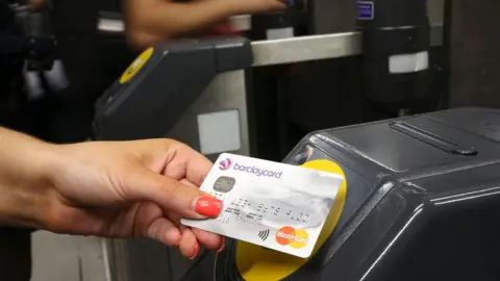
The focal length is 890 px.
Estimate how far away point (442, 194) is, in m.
0.527
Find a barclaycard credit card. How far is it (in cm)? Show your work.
Pixel: (269, 203)
Endpoints: (200, 188), (329, 209)
Size in the image = √((329 − 200)² + (209 − 188)²) = 131 px
Real size ≈ 8.2 cm
Distance = focal length × real size / size in the image = 890 × 8.2 / 131 = 55.7 cm
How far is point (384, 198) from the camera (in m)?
0.542
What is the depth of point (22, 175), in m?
0.672
